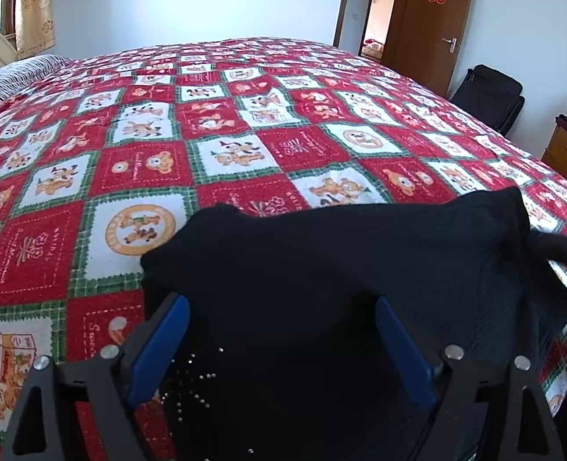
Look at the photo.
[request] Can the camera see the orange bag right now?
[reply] nope
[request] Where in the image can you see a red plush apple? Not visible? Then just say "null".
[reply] null
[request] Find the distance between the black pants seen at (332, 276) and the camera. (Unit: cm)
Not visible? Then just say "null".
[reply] Roughly 12.7 cm.
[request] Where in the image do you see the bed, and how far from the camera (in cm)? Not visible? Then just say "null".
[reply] (244, 122), 33.1 cm
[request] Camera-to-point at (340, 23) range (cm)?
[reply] 198.2 cm, roughly.
